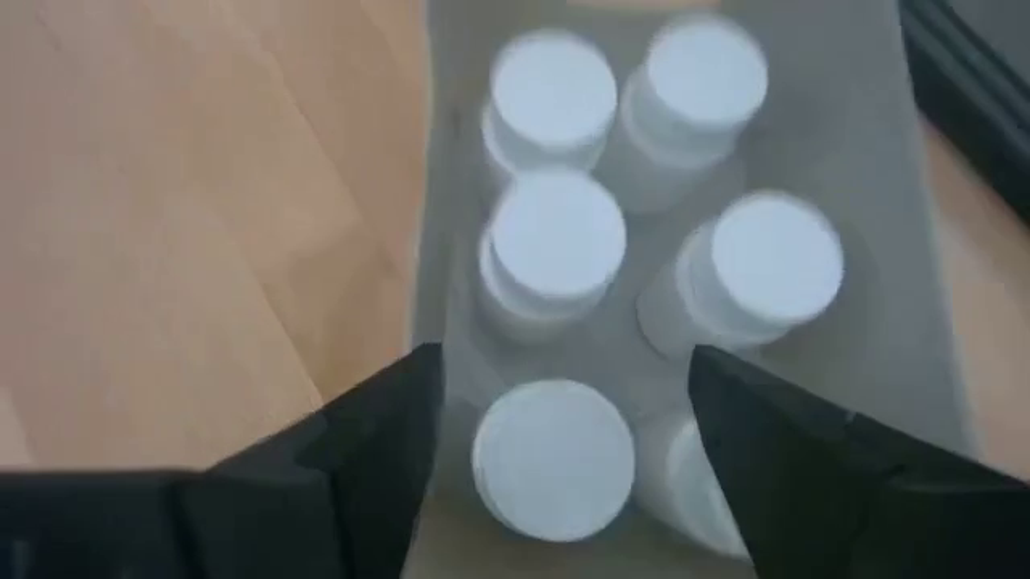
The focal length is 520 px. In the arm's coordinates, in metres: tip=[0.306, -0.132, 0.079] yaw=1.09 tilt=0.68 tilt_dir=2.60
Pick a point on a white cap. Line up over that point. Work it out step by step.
White cap: pixel (552, 447)
Going straight down, the gripper lands at: (551, 391)
Error right in the picture ~ -0.001 m
Error up in the picture ~ -0.014 m
Picture right, in the arm's axes = (cos(yaw), sin(yaw)) = (cos(1.09), sin(1.09)) = (0.462, 0.887)
Picture up, in the arm's axes = (-sin(yaw), cos(yaw)) = (-0.887, 0.462)
Move = error right * picture right + error up * picture up = -0.001 * (0.462, 0.887) + (-0.014) * (-0.887, 0.462) = (0.012, -0.007) m
New position = tip + move = (0.306, -0.132) + (0.012, -0.007) = (0.318, -0.139) m
Length of the move = sqrt(0.012**2 + (-0.007)**2) = 0.014 m
Already lined up (within 0.02 m)? 0.014 < 0.02, so yes
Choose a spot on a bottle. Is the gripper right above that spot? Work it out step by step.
Bottle: pixel (696, 89)
Going straight down, the gripper lands at: (551, 391)
Error right in the picture ~ 0.045 m
Error up in the picture ~ 0.089 m
Picture right, in the arm's axes = (cos(yaw), sin(yaw)) = (cos(1.09), sin(1.09)) = (0.462, 0.887)
Picture up, in the arm's axes = (-sin(yaw), cos(yaw)) = (-0.887, 0.462)
Move = error right * picture right + error up * picture up = 0.045 * (0.462, 0.887) + 0.089 * (-0.887, 0.462) = (-0.058, 0.081) m
New position = tip + move = (0.306, -0.132) + (-0.058, 0.081) = (0.248, -0.051) m
Length of the move = sqrt((-0.058)**2 + 0.081**2) = 0.100 m
Lined up (within 0.02 m)? 0.100 >= 0.02, so no
